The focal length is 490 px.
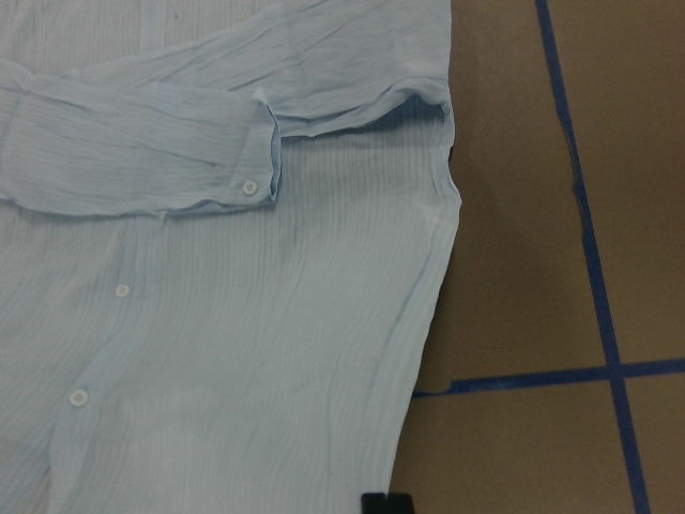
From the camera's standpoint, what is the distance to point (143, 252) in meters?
0.398

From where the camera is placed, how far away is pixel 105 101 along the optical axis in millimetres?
476

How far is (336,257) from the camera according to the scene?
0.374 meters

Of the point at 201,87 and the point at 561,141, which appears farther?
the point at 201,87

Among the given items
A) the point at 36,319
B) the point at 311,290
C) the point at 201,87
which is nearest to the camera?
the point at 311,290

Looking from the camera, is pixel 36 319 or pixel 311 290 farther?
pixel 36 319

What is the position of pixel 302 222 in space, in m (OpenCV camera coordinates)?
(-0.032, -0.026, 0.383)

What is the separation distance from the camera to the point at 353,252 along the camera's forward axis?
37.4 cm

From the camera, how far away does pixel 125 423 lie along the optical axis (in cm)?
34.3

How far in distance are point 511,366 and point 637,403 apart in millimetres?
89

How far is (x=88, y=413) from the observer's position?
1.154 ft

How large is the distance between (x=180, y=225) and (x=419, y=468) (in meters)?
0.264

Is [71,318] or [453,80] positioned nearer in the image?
[71,318]

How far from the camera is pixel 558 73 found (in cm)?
41.0

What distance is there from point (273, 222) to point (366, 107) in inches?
4.86

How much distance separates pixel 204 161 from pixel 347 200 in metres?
0.126

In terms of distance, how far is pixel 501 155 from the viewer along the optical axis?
404 millimetres

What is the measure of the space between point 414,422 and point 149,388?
19.7cm

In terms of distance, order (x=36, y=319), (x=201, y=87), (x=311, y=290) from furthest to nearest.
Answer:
1. (x=201, y=87)
2. (x=36, y=319)
3. (x=311, y=290)

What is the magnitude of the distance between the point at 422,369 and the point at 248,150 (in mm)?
223

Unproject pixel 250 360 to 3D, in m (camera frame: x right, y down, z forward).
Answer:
(-0.066, 0.075, 0.352)

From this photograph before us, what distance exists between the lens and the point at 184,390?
0.349 metres

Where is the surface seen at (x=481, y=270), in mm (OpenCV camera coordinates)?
(108, 12, 389)
